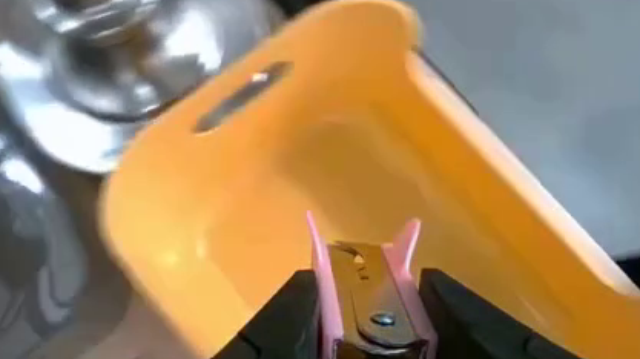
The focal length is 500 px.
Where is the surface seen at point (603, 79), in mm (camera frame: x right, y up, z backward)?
(719, 253, -1251)

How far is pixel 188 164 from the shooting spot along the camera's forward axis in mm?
209

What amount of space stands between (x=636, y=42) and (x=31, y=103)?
4.802ft

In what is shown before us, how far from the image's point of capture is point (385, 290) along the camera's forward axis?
10.0 cm

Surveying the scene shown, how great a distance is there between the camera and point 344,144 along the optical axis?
0.844 feet

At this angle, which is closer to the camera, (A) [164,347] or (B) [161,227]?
(B) [161,227]

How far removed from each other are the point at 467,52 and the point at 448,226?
43.47 inches

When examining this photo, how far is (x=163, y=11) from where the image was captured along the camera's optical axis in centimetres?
21.9

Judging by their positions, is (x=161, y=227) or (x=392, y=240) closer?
(x=161, y=227)

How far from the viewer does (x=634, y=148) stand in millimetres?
1200

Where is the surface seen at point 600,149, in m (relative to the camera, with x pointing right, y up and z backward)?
(0.683, 0.072, -1.194)

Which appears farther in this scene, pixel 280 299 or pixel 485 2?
pixel 485 2

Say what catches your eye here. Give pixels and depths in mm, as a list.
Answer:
- small pink staple remover (364, 289): 100 mm
- metal hinge rivet (378, 319): 91 mm
- orange bin (287, 191): 251 mm

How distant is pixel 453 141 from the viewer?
0.227 m

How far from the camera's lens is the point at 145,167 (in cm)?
18.4

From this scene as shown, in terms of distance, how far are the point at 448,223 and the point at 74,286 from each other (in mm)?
186

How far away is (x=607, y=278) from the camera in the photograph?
0.661ft
